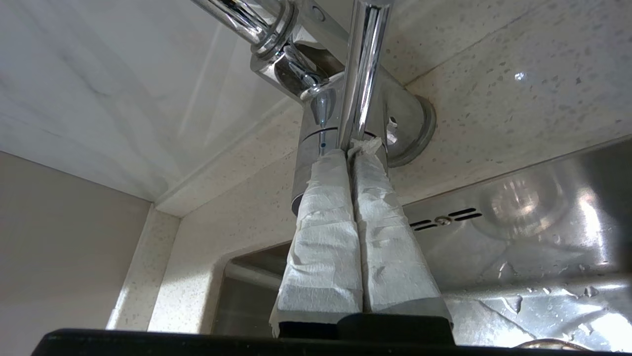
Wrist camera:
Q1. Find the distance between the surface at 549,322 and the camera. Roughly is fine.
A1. It's about 276 millimeters away.

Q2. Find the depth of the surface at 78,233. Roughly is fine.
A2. The surface at 78,233 sits about 416 millimeters away.

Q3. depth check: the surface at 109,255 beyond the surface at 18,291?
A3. yes

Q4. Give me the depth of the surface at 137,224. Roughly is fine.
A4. I'd estimate 464 millimeters.

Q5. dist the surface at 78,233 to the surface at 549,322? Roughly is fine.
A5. Roughly 538 millimeters in a straight line.

